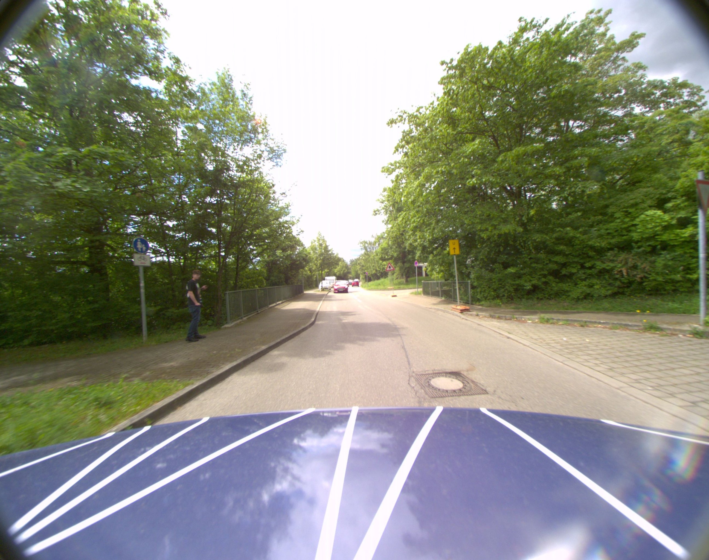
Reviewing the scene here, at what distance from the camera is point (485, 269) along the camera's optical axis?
11.9 metres

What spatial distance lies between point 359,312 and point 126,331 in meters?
8.74

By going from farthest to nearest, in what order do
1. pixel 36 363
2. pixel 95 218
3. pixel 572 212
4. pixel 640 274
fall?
pixel 572 212 → pixel 640 274 → pixel 95 218 → pixel 36 363

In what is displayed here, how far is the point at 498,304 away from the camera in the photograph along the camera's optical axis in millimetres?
10477

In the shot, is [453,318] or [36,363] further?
[453,318]

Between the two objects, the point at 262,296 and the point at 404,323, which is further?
the point at 262,296

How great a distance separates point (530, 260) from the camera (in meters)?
10.1

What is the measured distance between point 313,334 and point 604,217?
39.1 feet

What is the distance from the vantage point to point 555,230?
9431 millimetres

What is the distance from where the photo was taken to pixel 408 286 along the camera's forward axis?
34813mm

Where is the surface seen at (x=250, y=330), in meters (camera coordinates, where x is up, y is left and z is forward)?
(-1.56, 3.45, 8.19)

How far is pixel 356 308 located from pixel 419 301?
4.38m

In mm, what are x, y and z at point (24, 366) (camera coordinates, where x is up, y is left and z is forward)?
(-1934, 7678, 5772)

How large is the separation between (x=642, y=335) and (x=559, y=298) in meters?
4.24

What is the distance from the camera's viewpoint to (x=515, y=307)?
9.99 meters

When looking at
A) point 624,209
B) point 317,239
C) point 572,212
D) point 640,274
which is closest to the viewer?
point 640,274

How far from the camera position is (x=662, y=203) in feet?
27.9

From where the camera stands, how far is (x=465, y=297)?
12.1 metres

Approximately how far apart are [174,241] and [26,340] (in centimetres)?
517

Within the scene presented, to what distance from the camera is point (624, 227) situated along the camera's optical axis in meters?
8.42

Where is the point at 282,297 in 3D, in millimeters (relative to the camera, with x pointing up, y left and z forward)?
(-1004, 5131, 17395)

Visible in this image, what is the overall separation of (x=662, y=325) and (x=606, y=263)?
3110mm

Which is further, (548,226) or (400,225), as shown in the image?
(400,225)
